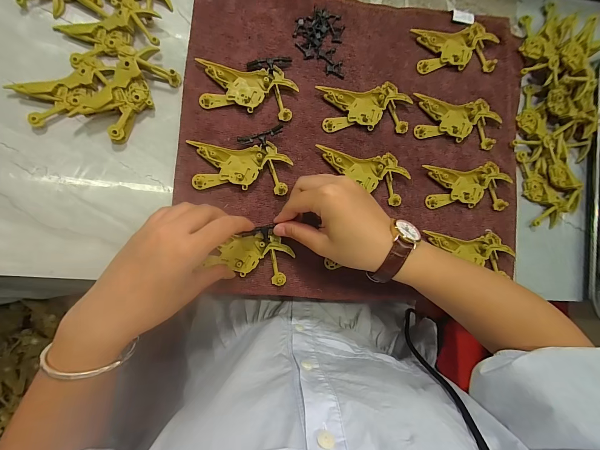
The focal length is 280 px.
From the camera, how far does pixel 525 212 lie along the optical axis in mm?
342

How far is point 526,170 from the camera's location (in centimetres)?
33.9

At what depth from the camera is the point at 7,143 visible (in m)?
0.28

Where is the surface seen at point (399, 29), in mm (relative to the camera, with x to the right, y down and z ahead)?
(116, -228, 324)

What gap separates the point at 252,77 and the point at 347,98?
0.344ft

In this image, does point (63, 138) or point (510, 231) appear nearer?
point (63, 138)

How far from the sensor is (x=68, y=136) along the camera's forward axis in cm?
28.6

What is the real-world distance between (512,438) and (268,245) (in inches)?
9.54

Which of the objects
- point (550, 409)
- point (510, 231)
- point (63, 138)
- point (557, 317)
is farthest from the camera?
point (510, 231)

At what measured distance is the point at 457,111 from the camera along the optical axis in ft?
1.05

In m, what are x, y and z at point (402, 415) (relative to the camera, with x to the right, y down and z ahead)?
(0.071, 0.132, 0.194)

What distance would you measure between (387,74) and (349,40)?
2.25 inches

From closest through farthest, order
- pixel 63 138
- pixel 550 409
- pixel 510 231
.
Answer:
pixel 550 409, pixel 63 138, pixel 510 231

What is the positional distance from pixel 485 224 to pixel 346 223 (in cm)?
21.3

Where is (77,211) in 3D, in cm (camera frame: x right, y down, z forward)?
(-22.4, -1.3, 28.3)

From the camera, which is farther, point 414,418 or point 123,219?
point 123,219

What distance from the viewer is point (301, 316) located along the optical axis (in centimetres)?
35.5

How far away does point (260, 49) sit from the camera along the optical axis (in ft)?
1.00

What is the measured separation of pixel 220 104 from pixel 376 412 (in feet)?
1.01

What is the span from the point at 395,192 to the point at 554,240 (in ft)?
0.72

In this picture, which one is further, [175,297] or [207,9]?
[207,9]

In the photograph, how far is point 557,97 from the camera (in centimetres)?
32.4

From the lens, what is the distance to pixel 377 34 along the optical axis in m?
0.32
